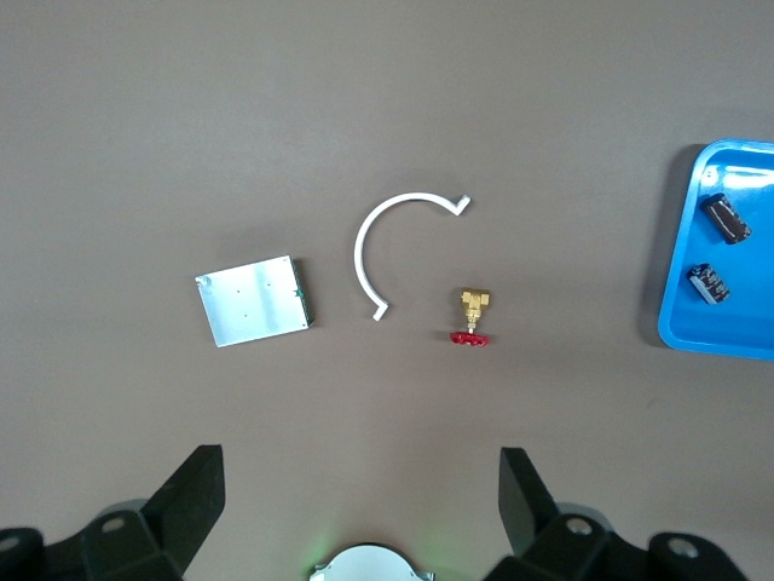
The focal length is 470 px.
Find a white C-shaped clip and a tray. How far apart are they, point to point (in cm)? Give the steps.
White C-shaped clip: at (417, 196), depth ~ 60.5 cm
Tray: at (734, 327), depth ~ 62.6 cm
Offset in the image plane ~ 46.1 cm
Depth offset = 62.6 - 60.5 = 2.1 cm
Total distance = sqrt(offset in the image plane**2 + depth offset**2) = sqrt(46.1**2 + 2.1**2) = 46.1 cm
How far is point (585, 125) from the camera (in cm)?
58.6
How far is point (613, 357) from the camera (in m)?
0.64
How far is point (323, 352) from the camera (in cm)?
66.2
